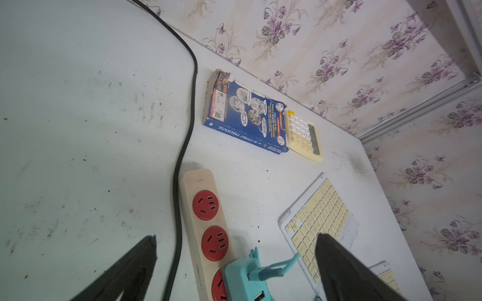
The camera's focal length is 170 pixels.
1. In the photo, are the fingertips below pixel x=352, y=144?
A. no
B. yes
B. yes
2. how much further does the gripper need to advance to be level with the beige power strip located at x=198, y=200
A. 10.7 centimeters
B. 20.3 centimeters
A. 10.7 centimeters
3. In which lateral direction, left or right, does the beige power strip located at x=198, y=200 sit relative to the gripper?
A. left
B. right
A. left
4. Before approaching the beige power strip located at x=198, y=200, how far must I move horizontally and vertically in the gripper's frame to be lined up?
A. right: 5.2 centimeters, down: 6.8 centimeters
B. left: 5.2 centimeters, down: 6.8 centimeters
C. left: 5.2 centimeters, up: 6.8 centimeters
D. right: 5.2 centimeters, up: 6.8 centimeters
B. left: 5.2 centimeters, down: 6.8 centimeters
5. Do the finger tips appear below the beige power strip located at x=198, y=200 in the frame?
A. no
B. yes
B. yes
